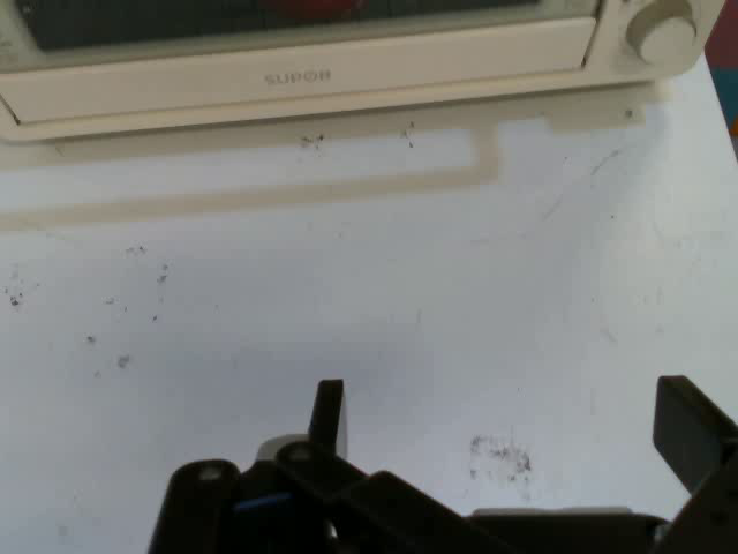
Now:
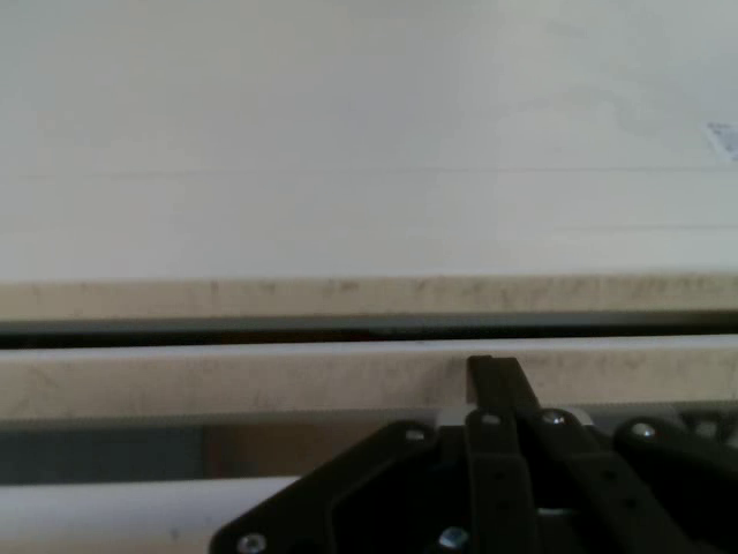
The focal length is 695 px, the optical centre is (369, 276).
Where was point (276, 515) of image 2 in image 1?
on the gripper
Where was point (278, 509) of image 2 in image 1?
on the gripper
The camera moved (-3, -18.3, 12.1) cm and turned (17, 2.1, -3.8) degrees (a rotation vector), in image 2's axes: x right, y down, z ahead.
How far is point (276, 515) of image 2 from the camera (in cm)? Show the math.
In image 1: it moves with the camera, so can't triangulate
Depth ≈ 10.7 cm
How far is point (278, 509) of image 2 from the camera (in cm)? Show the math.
In image 1: it moves with the camera, so can't triangulate
Depth ≈ 10.8 cm
